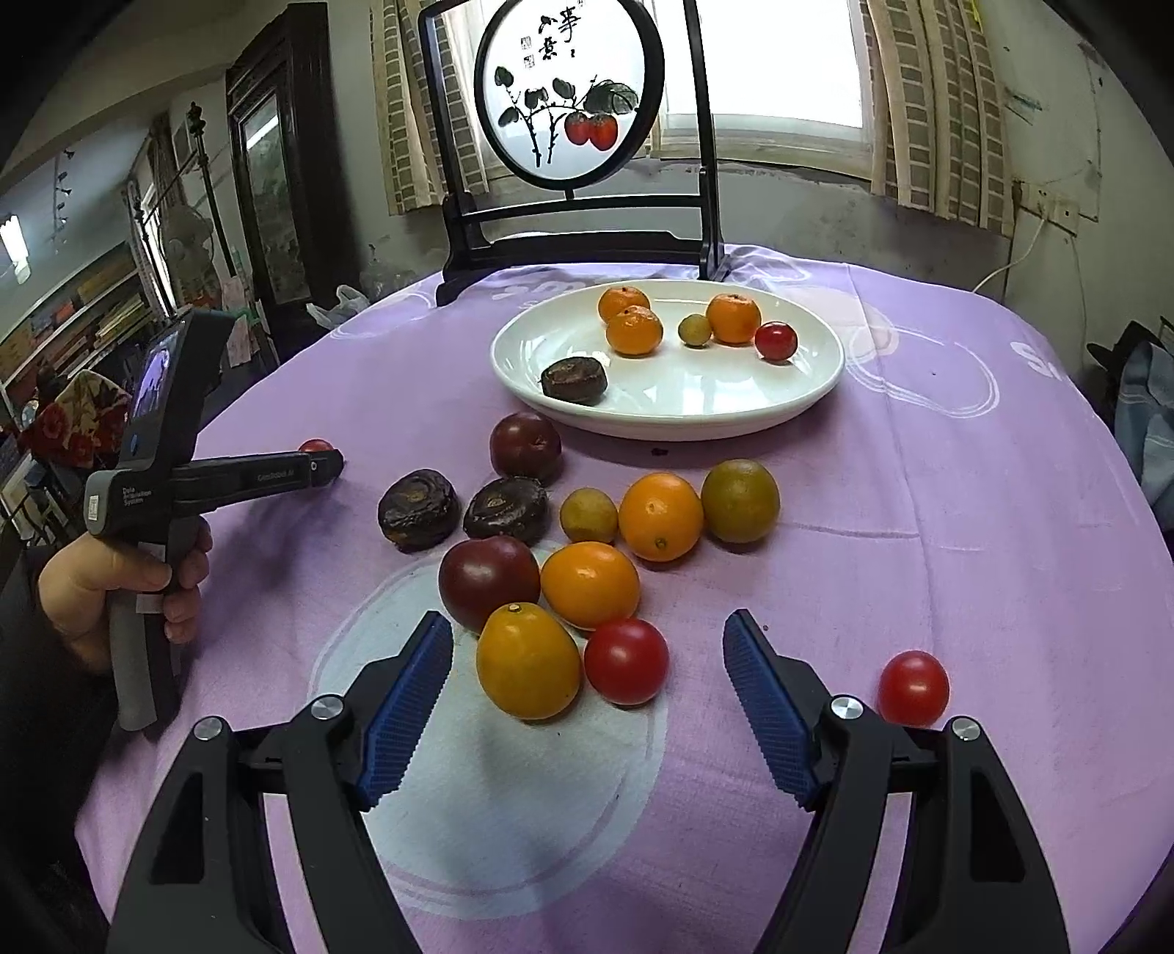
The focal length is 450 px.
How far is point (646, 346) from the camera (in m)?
0.323
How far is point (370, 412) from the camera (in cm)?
33.6
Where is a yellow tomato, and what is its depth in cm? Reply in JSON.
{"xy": [527, 659], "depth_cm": 13.4}
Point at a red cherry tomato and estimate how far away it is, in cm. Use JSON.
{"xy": [625, 661], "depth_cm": 14.3}
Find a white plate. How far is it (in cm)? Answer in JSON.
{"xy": [734, 418], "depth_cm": 21.3}
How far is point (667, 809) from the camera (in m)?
0.123
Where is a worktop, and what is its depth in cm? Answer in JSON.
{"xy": [954, 514], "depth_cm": 18.7}
